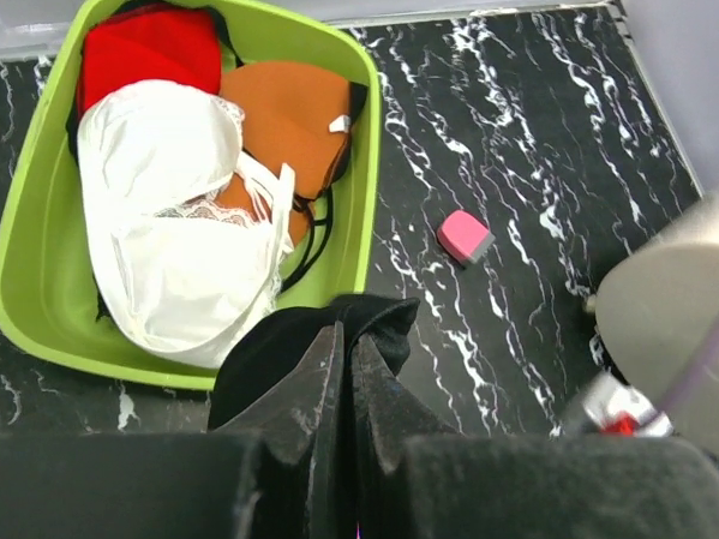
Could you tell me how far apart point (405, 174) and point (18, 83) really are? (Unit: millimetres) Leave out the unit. 392
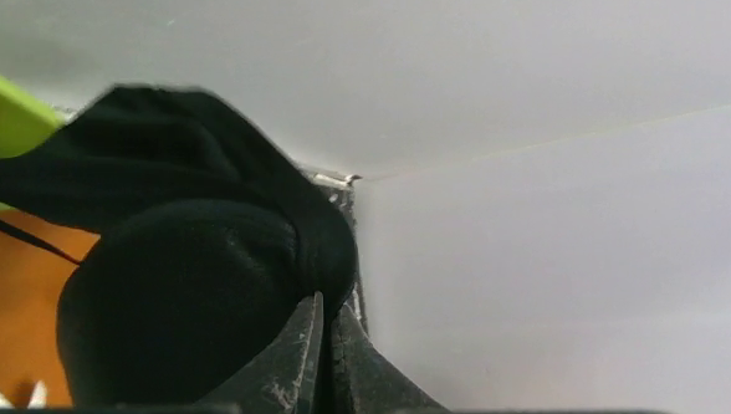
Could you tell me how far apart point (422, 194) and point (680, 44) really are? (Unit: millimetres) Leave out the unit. 391
